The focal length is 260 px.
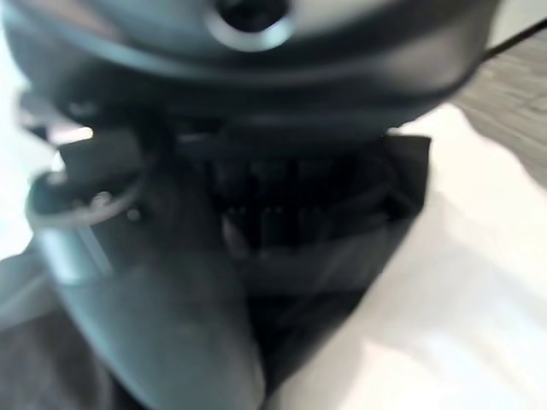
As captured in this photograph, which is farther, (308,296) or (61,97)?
(308,296)

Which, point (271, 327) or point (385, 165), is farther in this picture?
point (385, 165)

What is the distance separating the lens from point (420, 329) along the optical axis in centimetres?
8.9

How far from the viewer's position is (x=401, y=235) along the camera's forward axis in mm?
109

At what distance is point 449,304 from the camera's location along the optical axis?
9.0 centimetres

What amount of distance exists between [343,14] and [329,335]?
0.10 meters

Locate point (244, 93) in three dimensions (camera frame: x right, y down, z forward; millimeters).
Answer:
(-6, -23, 50)

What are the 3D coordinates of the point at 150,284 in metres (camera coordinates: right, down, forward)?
(-0.026, 0.016, 0.056)

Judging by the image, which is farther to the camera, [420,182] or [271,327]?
[420,182]

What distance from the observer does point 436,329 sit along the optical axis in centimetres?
8.7

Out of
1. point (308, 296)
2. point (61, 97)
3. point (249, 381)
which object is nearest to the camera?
point (61, 97)

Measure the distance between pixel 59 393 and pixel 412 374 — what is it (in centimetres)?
14.2

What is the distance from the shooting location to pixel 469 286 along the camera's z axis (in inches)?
3.59

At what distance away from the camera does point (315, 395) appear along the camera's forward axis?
0.286ft

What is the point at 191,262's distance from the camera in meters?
0.06

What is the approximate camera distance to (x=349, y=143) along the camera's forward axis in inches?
2.82

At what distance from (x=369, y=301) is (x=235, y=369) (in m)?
0.06

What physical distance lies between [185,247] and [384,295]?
77mm

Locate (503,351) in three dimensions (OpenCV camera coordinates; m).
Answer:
(0.070, 0.042, 0.077)

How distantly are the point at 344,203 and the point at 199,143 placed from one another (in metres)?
0.07

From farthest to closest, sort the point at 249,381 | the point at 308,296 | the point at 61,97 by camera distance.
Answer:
the point at 308,296 > the point at 249,381 > the point at 61,97

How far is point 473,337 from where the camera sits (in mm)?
82
